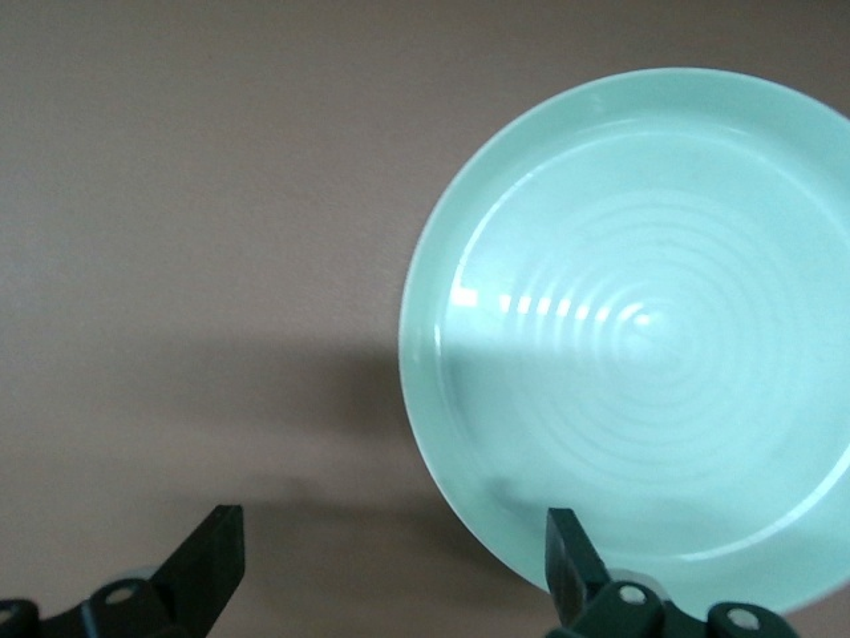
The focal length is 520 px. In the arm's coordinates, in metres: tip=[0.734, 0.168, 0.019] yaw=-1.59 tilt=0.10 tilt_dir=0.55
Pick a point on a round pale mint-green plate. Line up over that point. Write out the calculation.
Round pale mint-green plate: at (639, 331)
Spot straight below the gripper: (405, 492)
Gap right in the image ≈ 0.086 m
Gap up in the image ≈ 0.059 m
Image right, in the arm's axes = (cos(yaw), sin(yaw)) = (cos(-1.59), sin(-1.59)) = (-0.019, -1.000)
Image up, in the arm's axes = (-sin(yaw), cos(yaw)) = (1.000, -0.019)
Move = gap right × image right + gap up × image up = 0.086 × (-0.019, -1.000) + 0.059 × (1.000, -0.019) = (0.057, -0.087) m
Goal = tip + move = (0.734, 0.168) + (0.057, -0.087) = (0.791, 0.081) m
Distance to move = √(0.057² + (-0.087)²) = 0.104 m
Lined up before moving (within 0.02 m)? 0.104 ≥ 0.02, so no
